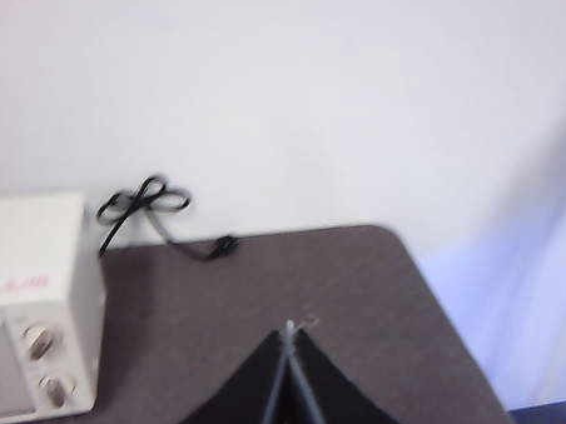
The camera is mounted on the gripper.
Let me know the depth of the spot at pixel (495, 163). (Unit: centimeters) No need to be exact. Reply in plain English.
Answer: The spot at pixel (495, 163) is at a depth of 105 centimetres.
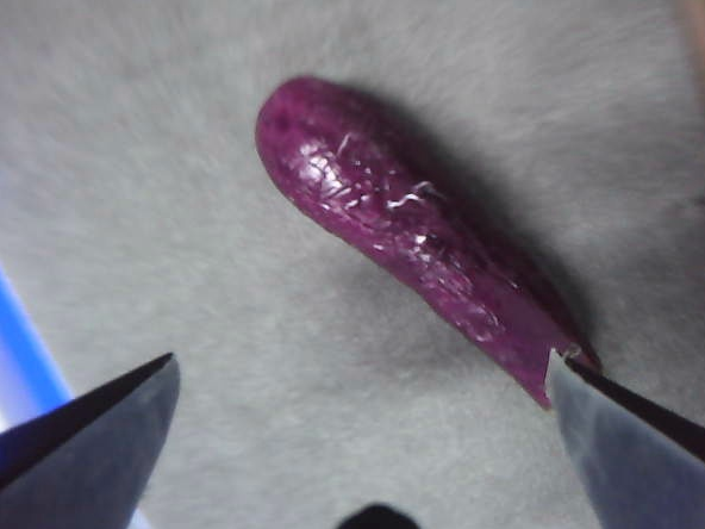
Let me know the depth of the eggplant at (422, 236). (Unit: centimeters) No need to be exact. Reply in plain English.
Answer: The eggplant at (422, 236) is at a depth of 16 centimetres.
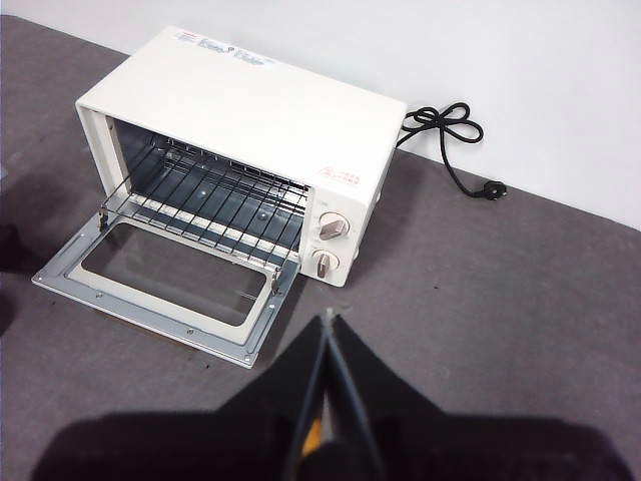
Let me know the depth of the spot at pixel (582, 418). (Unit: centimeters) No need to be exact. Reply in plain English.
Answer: The spot at pixel (582, 418) is at a depth of 60 centimetres.
